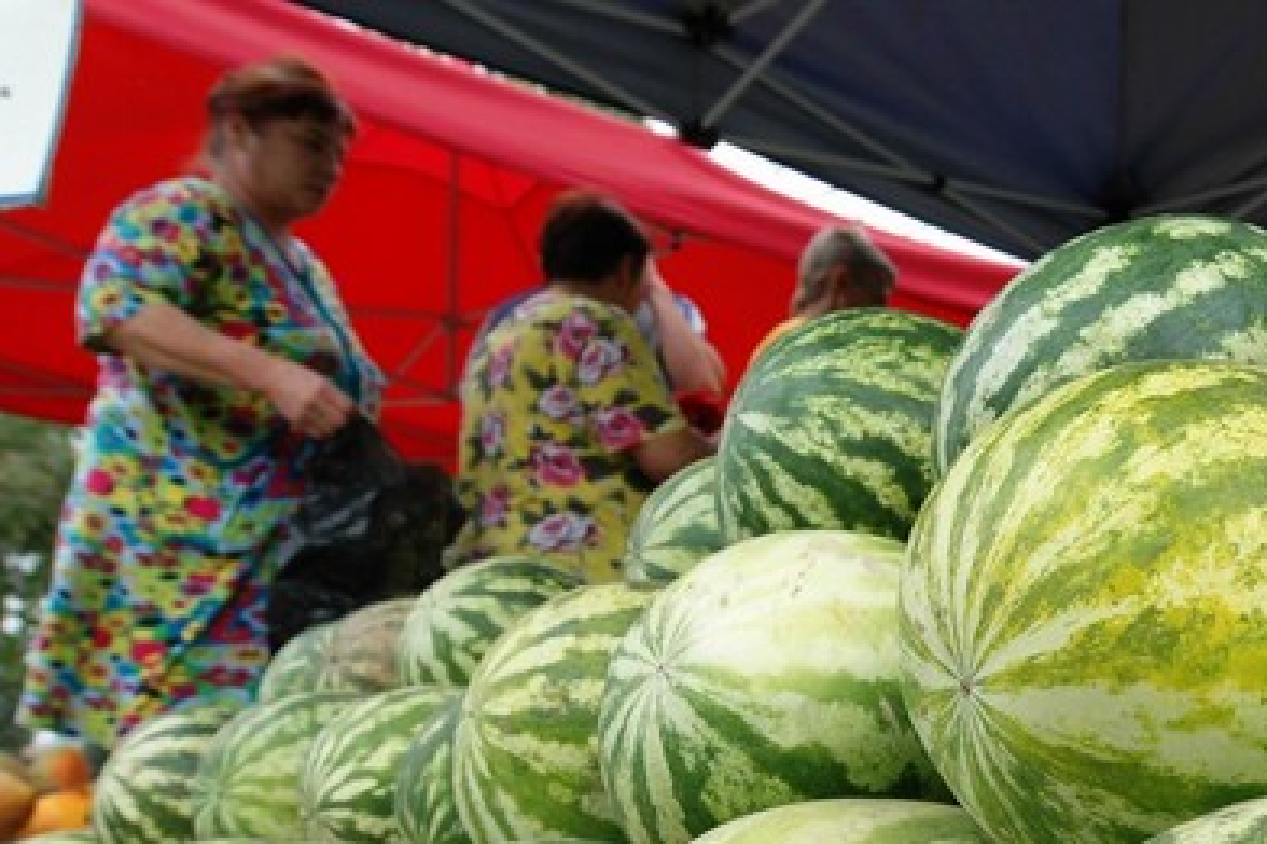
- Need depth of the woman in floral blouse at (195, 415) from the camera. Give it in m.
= 4.06
